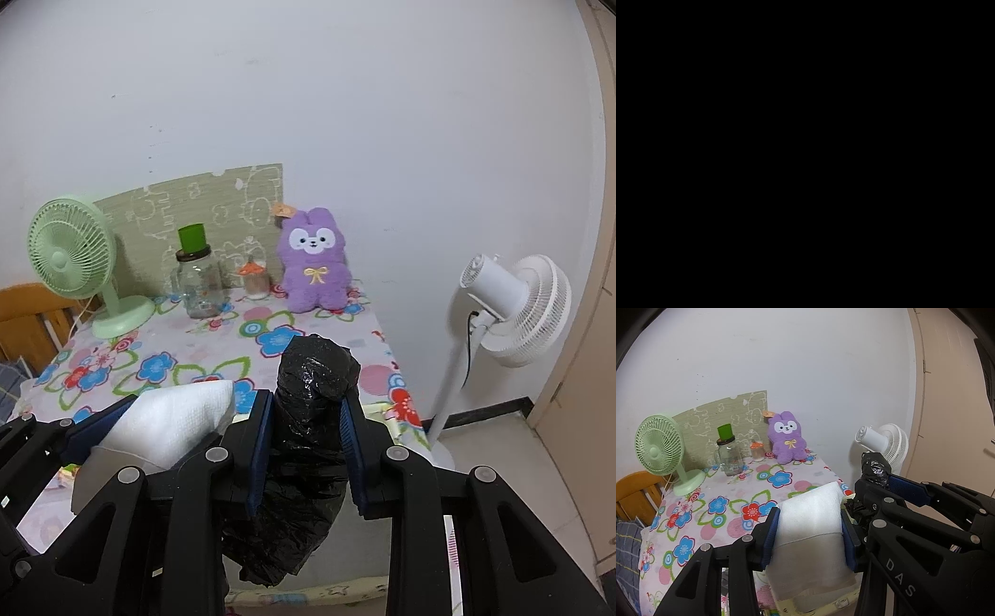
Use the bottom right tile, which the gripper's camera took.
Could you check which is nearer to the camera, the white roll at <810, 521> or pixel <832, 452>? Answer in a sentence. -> Of the white roll at <810, 521> and pixel <832, 452>, nearest the camera position is the white roll at <810, 521>.
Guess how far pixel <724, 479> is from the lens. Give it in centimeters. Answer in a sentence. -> Pixel <724, 479> has a depth from the camera of 48.1 centimeters.
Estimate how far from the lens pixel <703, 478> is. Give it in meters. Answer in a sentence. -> Pixel <703, 478> is at a depth of 0.484 meters.
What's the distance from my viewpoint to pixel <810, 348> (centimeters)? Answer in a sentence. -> Along the camera's viewing axis, pixel <810, 348> is 46.5 centimeters out.
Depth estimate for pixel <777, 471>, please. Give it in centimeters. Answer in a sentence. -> The camera sees pixel <777, 471> at a depth of 50.9 centimeters.
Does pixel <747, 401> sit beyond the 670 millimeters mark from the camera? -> no
